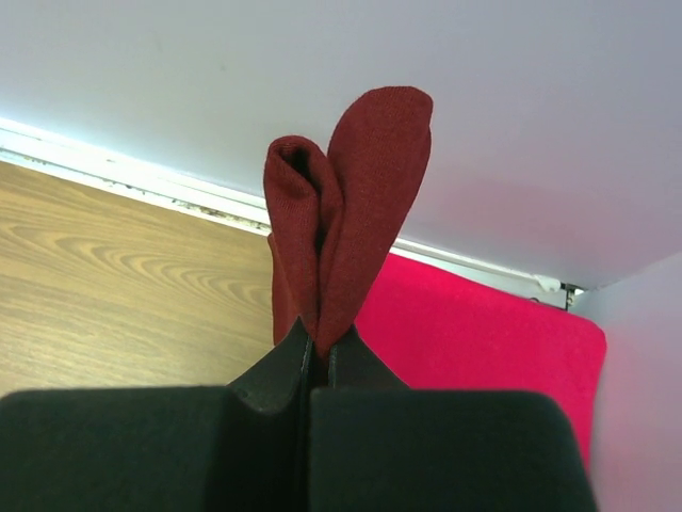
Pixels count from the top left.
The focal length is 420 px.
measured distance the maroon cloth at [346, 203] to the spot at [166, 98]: 28 centimeters
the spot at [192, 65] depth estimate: 29 centimeters
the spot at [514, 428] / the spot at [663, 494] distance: 39 centimeters
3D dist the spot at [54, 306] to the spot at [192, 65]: 25 centimeters
